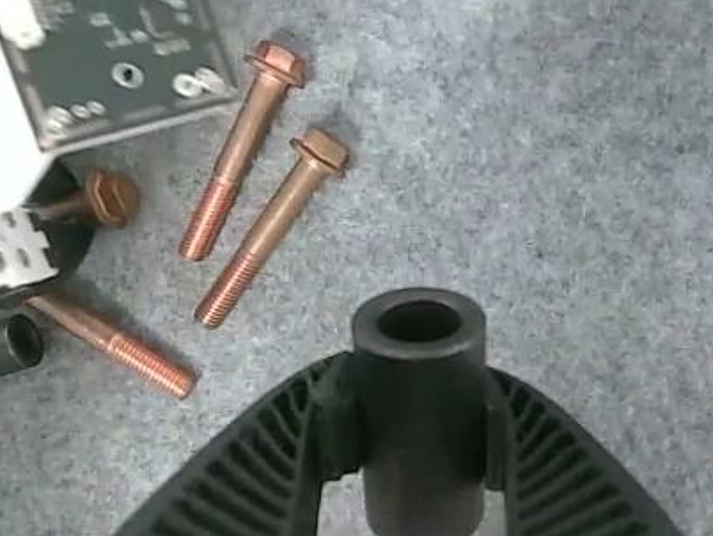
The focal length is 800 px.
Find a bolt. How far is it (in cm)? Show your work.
Position in the image: (321, 157)
Opposite edges: (226, 317), (329, 135)
Span in pixels = √((329 - 226)² + (317 - 135)²) = 209 px
True span ≈ 7.0 cm
Distance from the camera = focal length · true span / span in pixels = 800 · 7.0 / 209 = 26.8 cm
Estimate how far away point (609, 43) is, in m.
0.263
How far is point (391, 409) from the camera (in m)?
0.116
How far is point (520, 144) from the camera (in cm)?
26.4
